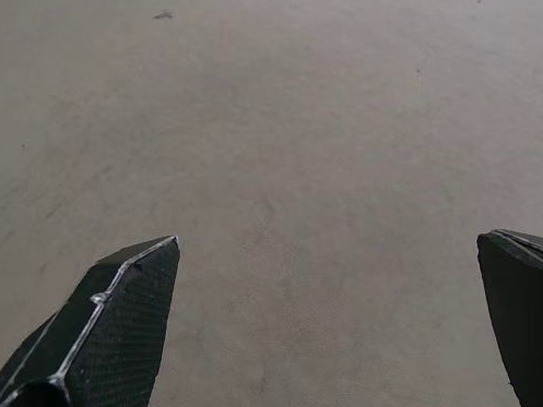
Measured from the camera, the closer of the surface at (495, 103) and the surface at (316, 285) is the surface at (316, 285).
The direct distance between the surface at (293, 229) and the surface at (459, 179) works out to 6.6 centimetres.
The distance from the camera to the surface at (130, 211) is 15.6 centimetres.
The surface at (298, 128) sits 17.4 centimetres from the camera.
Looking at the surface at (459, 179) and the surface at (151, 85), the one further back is the surface at (151, 85).
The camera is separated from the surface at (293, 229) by 15.0 centimetres.
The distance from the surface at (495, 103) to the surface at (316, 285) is 11.4 centimetres.
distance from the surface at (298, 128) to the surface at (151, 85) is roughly 6.8 centimetres
